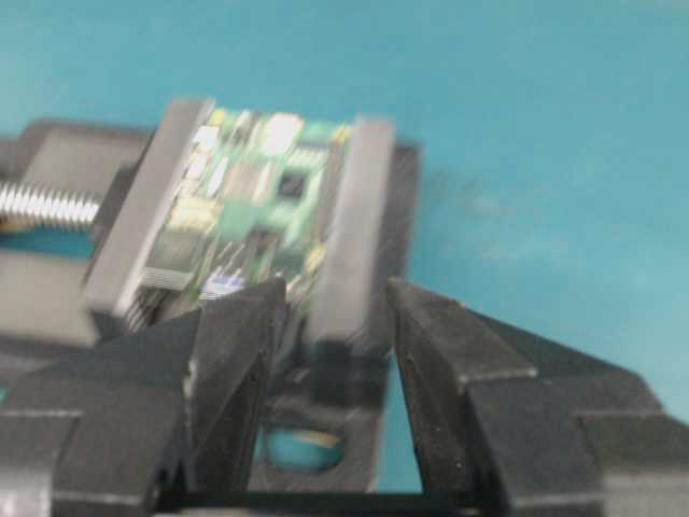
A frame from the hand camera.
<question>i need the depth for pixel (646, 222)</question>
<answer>32.1 centimeters</answer>
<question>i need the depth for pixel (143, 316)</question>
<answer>23.4 centimeters</answer>
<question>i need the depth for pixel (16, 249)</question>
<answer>30.1 centimeters</answer>
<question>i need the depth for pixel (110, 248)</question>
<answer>23.4 centimeters</answer>
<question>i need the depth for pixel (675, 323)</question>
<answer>28.6 centimeters</answer>
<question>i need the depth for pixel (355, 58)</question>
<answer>39.3 centimeters</answer>
